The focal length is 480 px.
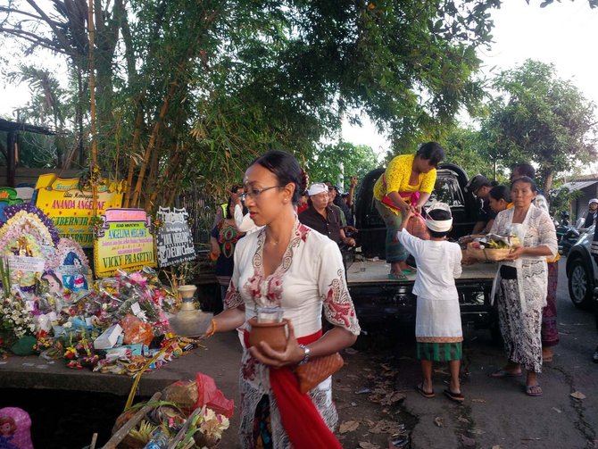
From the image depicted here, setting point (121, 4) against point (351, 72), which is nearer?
point (121, 4)

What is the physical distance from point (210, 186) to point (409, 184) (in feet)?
10.2

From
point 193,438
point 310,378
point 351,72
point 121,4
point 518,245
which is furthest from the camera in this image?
point 351,72

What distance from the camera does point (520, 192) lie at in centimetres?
443

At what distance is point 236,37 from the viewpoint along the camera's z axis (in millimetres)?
6453

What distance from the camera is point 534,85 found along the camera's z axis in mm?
20875

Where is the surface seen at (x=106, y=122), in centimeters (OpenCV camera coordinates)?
(-237, -125, 591)

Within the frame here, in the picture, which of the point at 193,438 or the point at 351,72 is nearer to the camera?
the point at 193,438

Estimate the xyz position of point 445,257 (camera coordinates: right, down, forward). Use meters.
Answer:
(1.32, 0.30, 4.31)

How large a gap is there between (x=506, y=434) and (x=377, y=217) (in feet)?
13.1

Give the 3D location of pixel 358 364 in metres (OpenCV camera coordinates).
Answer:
(0.69, 1.62, 5.54)

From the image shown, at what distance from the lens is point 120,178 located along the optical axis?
6.44m

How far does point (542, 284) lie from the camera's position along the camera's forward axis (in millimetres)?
4359

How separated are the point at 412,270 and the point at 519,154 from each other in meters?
17.3

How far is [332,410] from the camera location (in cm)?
212

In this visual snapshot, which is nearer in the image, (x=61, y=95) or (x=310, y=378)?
(x=310, y=378)

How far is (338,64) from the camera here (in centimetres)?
850

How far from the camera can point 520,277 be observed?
4.37m

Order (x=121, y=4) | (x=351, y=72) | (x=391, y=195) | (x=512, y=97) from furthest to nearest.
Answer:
1. (x=512, y=97)
2. (x=351, y=72)
3. (x=121, y=4)
4. (x=391, y=195)

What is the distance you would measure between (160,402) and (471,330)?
198 inches

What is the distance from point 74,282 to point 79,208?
3.33 ft

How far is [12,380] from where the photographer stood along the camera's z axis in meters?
4.22

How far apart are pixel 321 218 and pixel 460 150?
25.0 m
